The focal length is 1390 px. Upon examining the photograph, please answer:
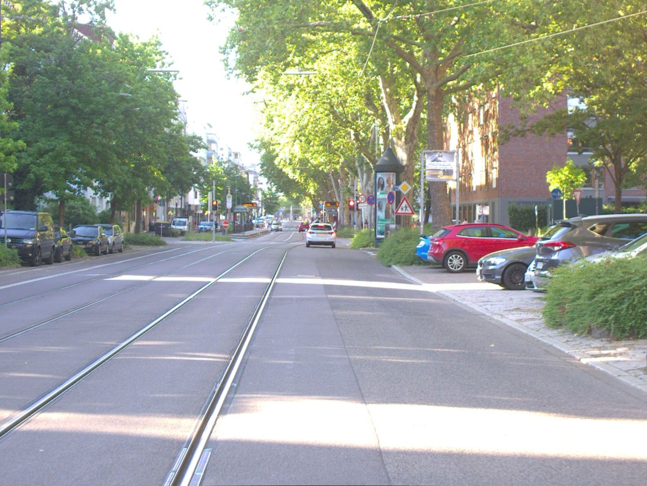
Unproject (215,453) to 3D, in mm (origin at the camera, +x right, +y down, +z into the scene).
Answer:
(-715, 1384, 9182)

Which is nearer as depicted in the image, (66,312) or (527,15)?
(66,312)

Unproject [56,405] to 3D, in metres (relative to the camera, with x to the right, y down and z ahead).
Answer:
(-2.21, 1.34, 11.48)

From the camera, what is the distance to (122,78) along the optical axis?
62349mm

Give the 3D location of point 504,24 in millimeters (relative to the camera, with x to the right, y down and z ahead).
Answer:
(5953, -7096, 45461)

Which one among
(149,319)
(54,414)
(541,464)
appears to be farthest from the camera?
(149,319)

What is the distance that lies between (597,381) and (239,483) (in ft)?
22.8

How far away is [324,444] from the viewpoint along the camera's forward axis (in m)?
9.48

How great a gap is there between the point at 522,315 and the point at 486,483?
1522cm

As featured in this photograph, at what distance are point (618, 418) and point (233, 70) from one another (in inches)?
1818

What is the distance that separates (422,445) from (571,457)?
1018 mm

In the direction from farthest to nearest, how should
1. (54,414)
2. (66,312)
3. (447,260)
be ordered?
(447,260)
(66,312)
(54,414)

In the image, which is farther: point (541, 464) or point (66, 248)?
point (66, 248)

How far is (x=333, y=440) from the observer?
31.7ft

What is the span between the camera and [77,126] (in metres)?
64.3

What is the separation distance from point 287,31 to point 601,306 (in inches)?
1206

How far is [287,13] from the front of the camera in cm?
4582

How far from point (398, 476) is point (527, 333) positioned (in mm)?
11989

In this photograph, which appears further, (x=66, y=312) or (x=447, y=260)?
(x=447, y=260)

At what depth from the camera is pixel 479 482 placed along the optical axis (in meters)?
8.35

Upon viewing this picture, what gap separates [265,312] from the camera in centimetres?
2309

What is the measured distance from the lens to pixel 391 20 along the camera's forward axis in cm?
5752

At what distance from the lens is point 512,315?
23.7m
